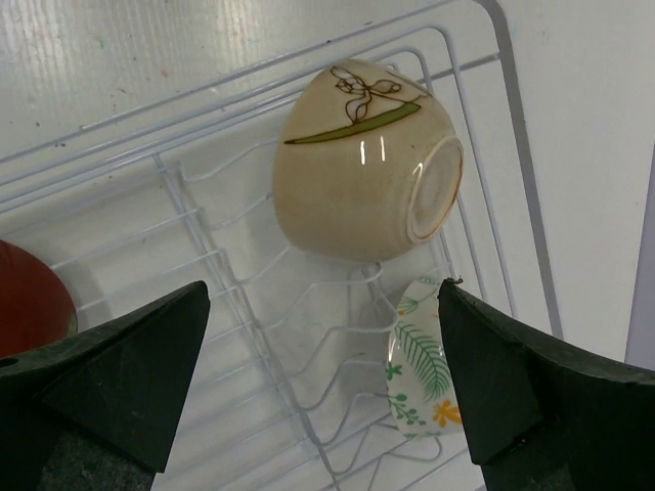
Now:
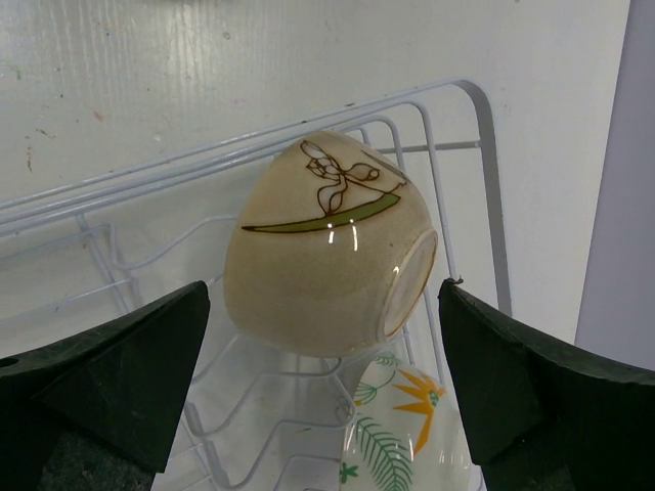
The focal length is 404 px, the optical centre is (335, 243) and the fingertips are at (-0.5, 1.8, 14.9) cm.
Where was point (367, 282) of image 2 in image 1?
[393, 180]
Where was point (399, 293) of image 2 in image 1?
[427, 193]
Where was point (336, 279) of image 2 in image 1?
[365, 178]
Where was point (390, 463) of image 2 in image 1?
[431, 362]
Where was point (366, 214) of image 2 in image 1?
[389, 120]
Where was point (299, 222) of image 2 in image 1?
[330, 131]
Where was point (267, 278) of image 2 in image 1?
[307, 184]
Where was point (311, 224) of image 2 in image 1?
[341, 132]
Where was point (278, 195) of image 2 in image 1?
[312, 112]
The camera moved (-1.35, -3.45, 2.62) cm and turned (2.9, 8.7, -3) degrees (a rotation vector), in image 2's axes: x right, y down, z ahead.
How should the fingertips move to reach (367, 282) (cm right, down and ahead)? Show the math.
Same point in image 1: (393, 180)
Lens distortion: small
Without the rotation = (393, 180) rotated by (-2.9, -8.7, 3) degrees = (334, 203)
Shift in y = 203 − 282 = -79 px
Pixels from centre = 203 − 243 = -40 px
Depth = (focal length × move down − pixels from centre × move ahead) / shift = (404 × (-3.45) − (-40) × 2.62) / (-79) = (-1393.8 − (-104.8)) / (-79) = -1289 / (-79) = 16.3 cm
Right of the camera = (x − centre x) × depth / focal length = (367 − 335) × 16.3 / 404 = 1.3 cm
Down from the camera = (y − centre y) × depth / focal length = (282 − 243) × 16.3 / 404 = 1.6 cm
Offset = (right, down, depth) − fingertips = (1.3, 1.6, 16.3) − (-0.5, 1.8, 14.9) = (1.8, -0.2, 1.4) cm
Would the fingertips close on that exact spot? maybe
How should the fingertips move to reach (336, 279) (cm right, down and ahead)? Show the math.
Same point in image 1: (365, 178)
Lens distortion: small
Without the rotation = (365, 178) rotated by (-2.9, -8.7, 3) degrees = (306, 199)
Shift in y = 199 − 279 = -80 px
Pixels from centre = 199 − 243 = -44 px
Depth = (focal length × move down − pixels from centre × move ahead) / shift = (404 × (-3.45) − (-44) × 2.62) / (-80) = (-1393.8 − (-115.28)) / (-80) = -1278.52 / (-80) = 16.0 cm
Right of the camera = (x − centre x) × depth / focal length = (336 − 335) × 16.0 / 404 = 0.0 cm
Down from the camera = (y − centre y) × depth / focal length = (279 − 243) × 16.0 / 404 = 1.4 cm
Offset = (right, down, depth) − fingertips = (0.0, 1.4, 16.0) − (-0.5, 1.8, 14.9) = (0.5, -0.4, 1.1) cm
Would the fingertips close on that exact spot? maybe
